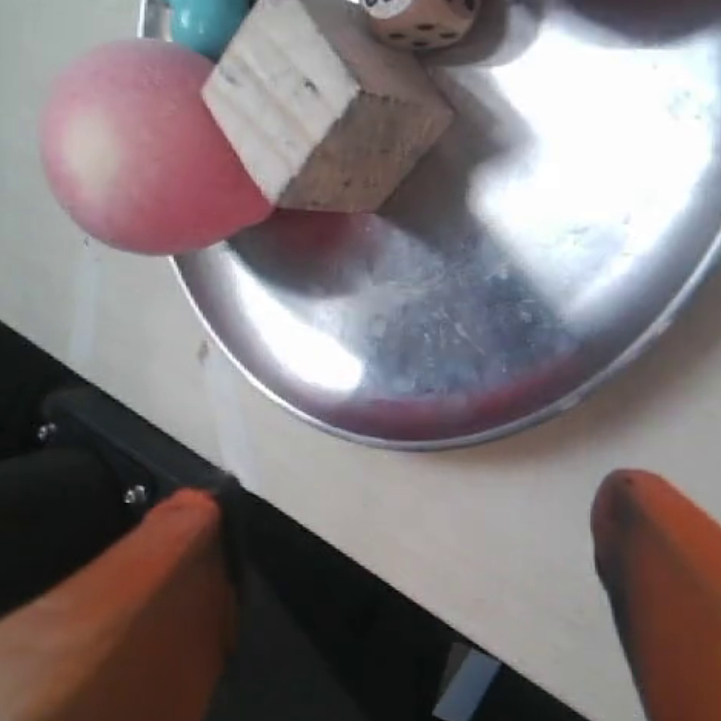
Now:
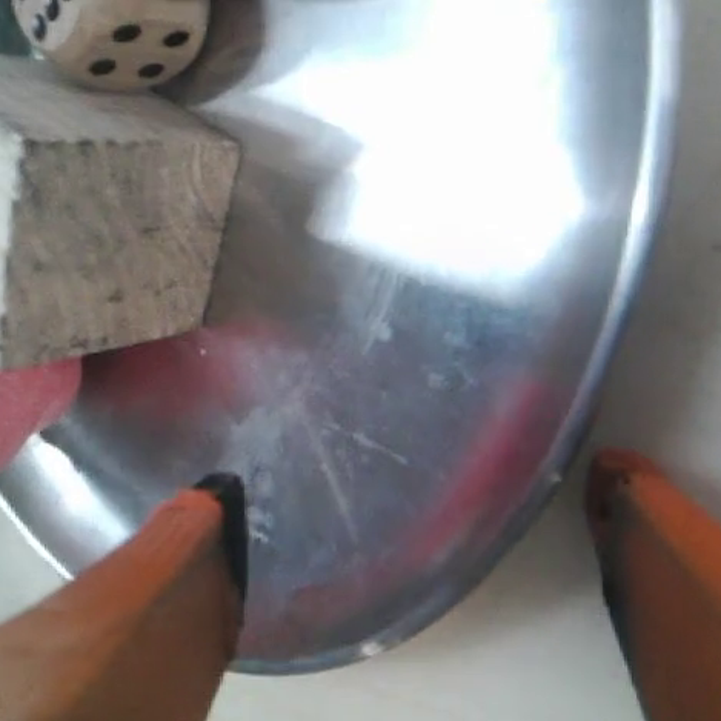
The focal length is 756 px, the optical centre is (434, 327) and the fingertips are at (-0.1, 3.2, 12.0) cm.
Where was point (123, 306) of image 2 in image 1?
[346, 189]
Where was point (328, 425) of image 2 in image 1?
[440, 311]
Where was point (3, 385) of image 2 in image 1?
[239, 204]
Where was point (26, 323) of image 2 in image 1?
[300, 185]
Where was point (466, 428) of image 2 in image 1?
[531, 350]
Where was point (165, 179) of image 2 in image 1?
[409, 125]
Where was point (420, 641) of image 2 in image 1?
[449, 455]
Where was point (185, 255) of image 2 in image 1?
[391, 170]
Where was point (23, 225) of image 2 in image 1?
[333, 132]
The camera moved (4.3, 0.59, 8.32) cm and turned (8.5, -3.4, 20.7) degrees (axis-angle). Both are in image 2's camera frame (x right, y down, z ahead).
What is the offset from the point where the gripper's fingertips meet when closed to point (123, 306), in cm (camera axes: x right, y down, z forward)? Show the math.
In image 1: (346, 189)
Lens distortion: small
Corrected for the turn = (346, 189) rotated by (-8.5, 3.4, -20.7) degrees = (369, 332)
Shift in x = 369 − 123 = 246 px
Pixels from centre = 369 − 434 = -65 px
Depth = (focal length × move right − pixels from centre × move ahead) ÷ shift = (756 × 4.3 − (-65) × 8.32) ÷ 246 = (3250.8 − (-540.8)) ÷ 246 = 3791.6 ÷ 246 = 15.4 cm
Right of the camera = (x − centre x) × depth ÷ focal length = (123 − 434) × 15.4 ÷ 756 = -6.3 cm
Down from the camera = (y − centre y) × depth ÷ focal length = (306 − 327) × 15.4 ÷ 756 = -0.4 cm
From the fingertips = (right, down, depth) − fingertips = (-6.3, -0.4, 15.4) − (-0.1, 3.2, 12.0) = (-6.2, -3.6, 3.4) cm
Between the fingers? no
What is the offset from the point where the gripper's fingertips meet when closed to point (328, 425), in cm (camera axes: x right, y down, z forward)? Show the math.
In image 1: (440, 311)
Lens distortion: small
Corrected for the turn = (440, 311) rotated by (-8.5, 3.4, -20.7) degrees = (498, 412)
Shift in x = 498 − 328 = 170 px
Pixels from centre = 498 − 434 = 64 px
Depth = (focal length × move right − pixels from centre × move ahead) ÷ shift = (756 × 4.3 − 64 × 8.32) ÷ 170 = (3250.8 − 532.48) ÷ 170 = 2718.32 ÷ 170 = 16.0 cm
Right of the camera = (x − centre x) × depth ÷ focal length = (328 − 434) × 16.0 ÷ 756 = -2.2 cm
Down from the camera = (y − centre y) × depth ÷ focal length = (425 − 327) × 16.0 ÷ 756 = 2.1 cm
From the fingertips = (right, down, depth) − fingertips = (-2.2, 2.1, 16.0) − (-0.1, 3.2, 12.0) = (-2.1, -1.1, 4.0) cm
Between the fingers? no
